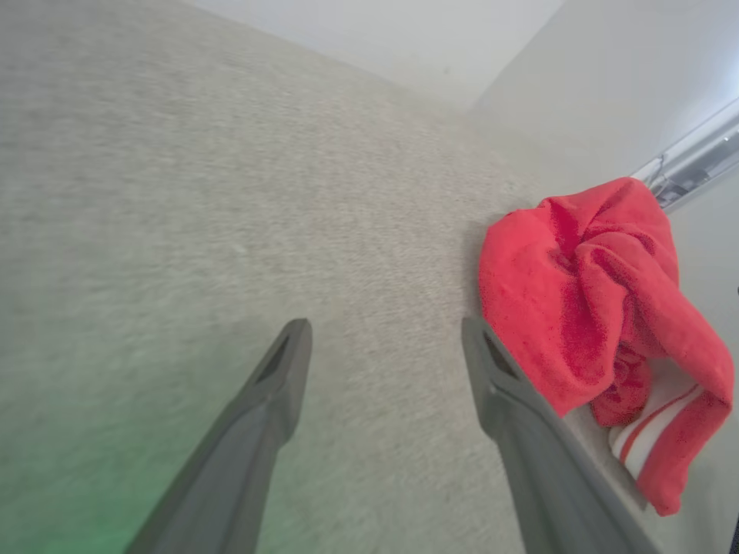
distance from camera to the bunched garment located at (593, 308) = 18.7 centimeters
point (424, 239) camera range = 23.0 centimeters
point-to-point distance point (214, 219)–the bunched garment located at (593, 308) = 18.6 centimeters
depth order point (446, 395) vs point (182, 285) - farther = point (446, 395)
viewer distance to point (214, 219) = 15.7 centimeters
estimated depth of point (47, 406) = 10.2 centimeters
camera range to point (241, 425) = 7.0 centimeters
